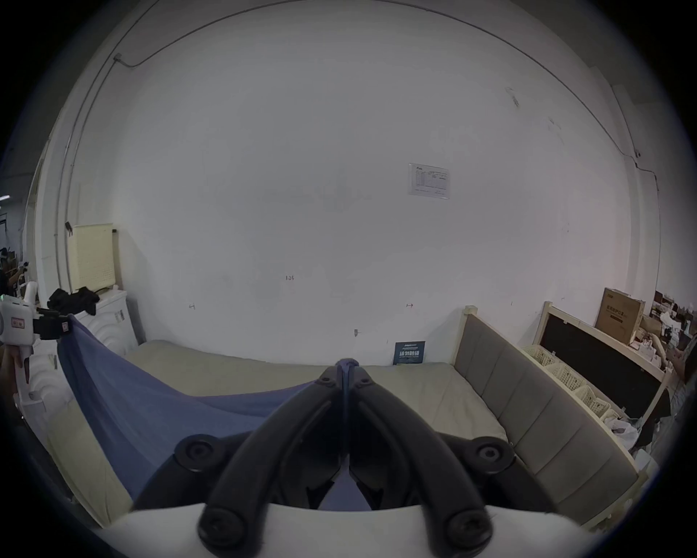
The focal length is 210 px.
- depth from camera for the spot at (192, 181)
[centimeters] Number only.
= 83.8
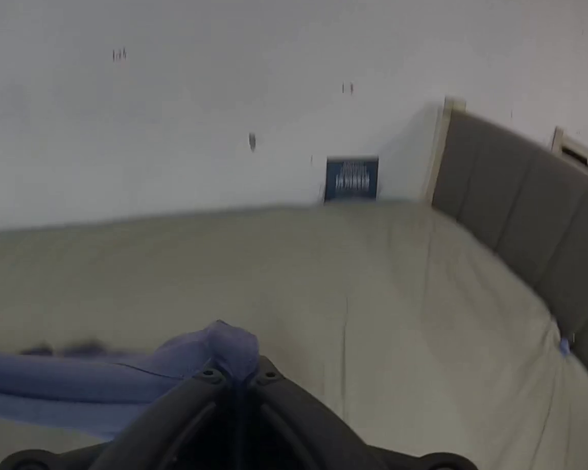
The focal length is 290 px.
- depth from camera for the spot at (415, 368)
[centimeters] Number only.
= 39.6
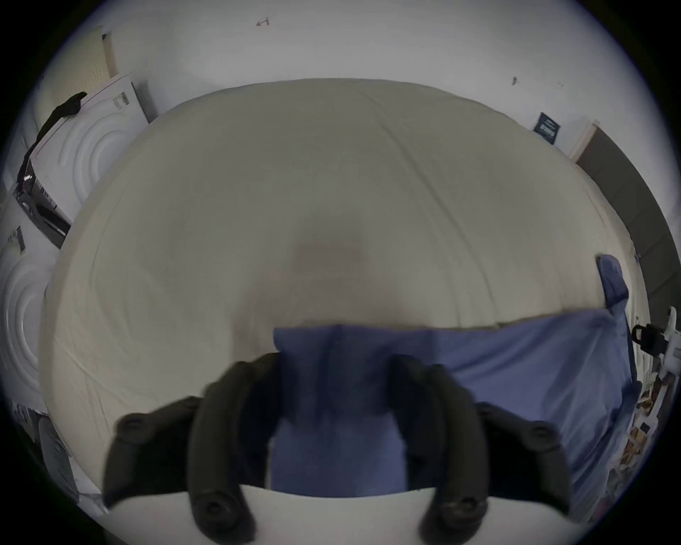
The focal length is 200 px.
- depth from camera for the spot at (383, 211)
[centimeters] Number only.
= 15.5
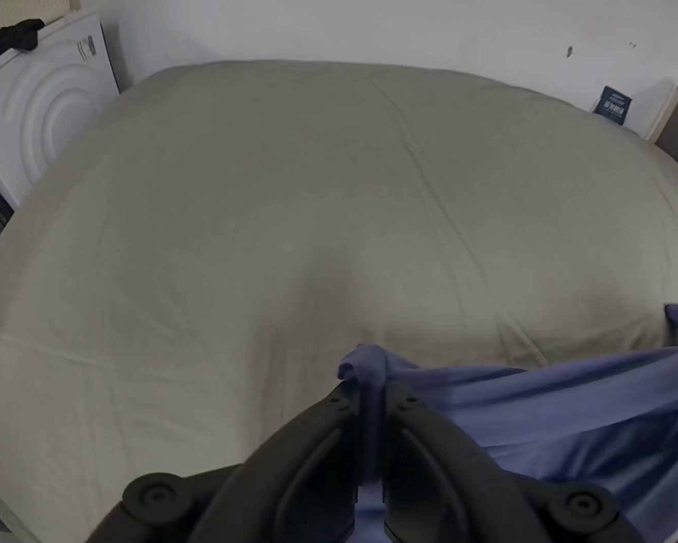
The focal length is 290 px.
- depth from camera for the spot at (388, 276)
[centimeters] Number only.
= 27.0
